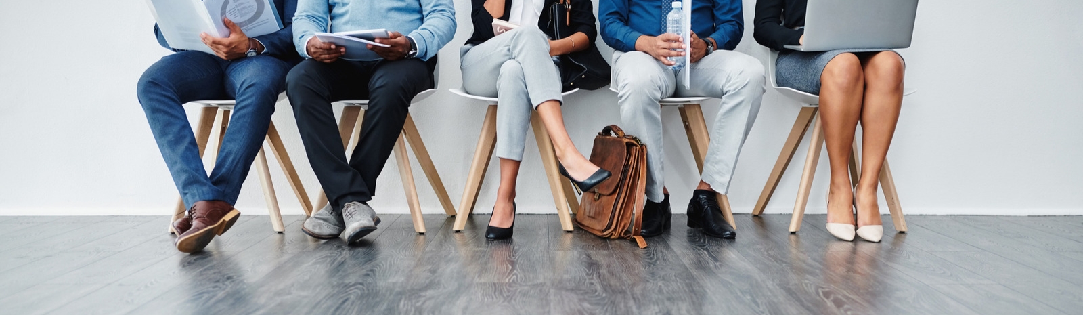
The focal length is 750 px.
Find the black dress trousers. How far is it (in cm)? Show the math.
Position in the image: (376, 123)
Edges: (324, 192), (380, 61)
Apparent size = √((380 - 324)² + (192 - 61)²) = 142 px
Real size ≈ 46.7 cm
Depth = focal length × real size / apparent size = 750 × 46.7 / 142 = 246.7 cm
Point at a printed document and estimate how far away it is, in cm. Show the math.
Position in the image: (357, 43)
Edges: (317, 37), (388, 45)
Apparent size = √((388 - 317)² + (45 - 37)²) = 71 px
Real size ≈ 23.3 cm
Depth = focal length × real size / apparent size = 750 × 23.3 / 71 = 246.1 cm
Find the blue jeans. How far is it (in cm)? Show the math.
Position in the image: (210, 86)
Edges: (189, 207), (225, 59)
Apparent size = √((225 - 189)² + (207 - 59)²) = 152 px
Real size ≈ 48.4 cm
Depth = focal length × real size / apparent size = 750 × 48.4 / 152 = 238.8 cm
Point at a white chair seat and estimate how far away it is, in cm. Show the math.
Position in the image: (493, 99)
Edges: (449, 90), (579, 90)
Apparent size = 579 - 449 = 130 px
Real size ≈ 47.4 cm
Depth = focal length × real size / apparent size = 750 × 47.4 / 130 = 273.5 cm
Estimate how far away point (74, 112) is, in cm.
324.8
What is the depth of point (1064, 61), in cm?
323.6
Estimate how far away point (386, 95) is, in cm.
244.0
